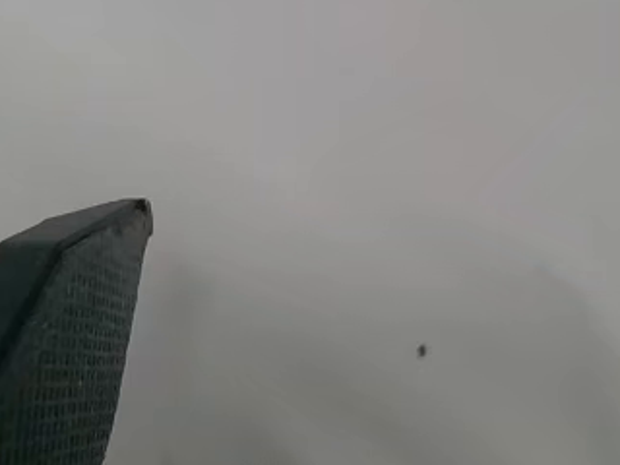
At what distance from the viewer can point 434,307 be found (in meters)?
0.140

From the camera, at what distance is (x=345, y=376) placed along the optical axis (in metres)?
0.131

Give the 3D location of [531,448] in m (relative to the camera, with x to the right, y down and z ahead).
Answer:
(0.036, 0.035, 0.124)

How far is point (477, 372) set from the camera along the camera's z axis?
0.434 feet

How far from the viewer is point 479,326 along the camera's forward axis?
5.42 inches

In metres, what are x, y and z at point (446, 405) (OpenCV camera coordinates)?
(0.023, 0.029, 0.129)

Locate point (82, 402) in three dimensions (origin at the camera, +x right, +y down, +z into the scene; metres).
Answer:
(-0.023, 0.017, 0.080)

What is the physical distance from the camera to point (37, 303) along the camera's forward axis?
0.233 ft

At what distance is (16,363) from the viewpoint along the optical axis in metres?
0.067

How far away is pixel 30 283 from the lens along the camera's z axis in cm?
7.2

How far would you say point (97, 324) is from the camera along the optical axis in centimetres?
8.6

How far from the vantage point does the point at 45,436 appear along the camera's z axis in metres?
0.072
